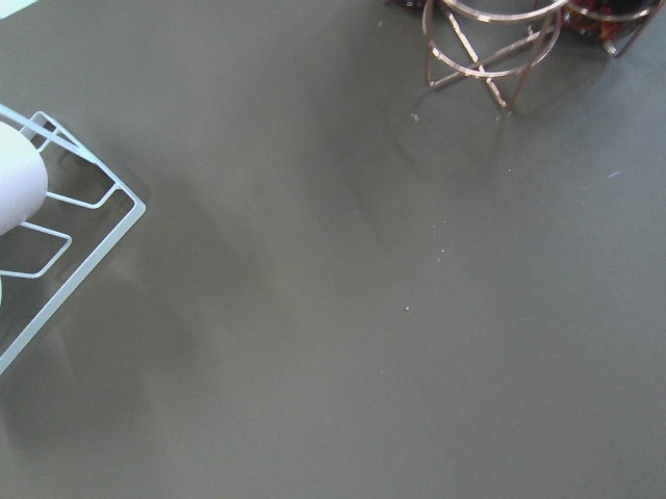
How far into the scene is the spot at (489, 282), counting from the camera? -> Roughly 0.345 m from the viewpoint.
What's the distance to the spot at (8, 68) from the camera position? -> It's roughly 0.436 m from the lens.
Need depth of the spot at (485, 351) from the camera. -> That's 0.338 m.
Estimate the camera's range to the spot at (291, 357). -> Roughly 0.357 m.
